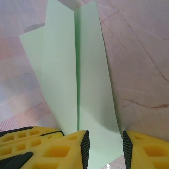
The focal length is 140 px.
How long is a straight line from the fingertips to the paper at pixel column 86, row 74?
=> about 1.8 in
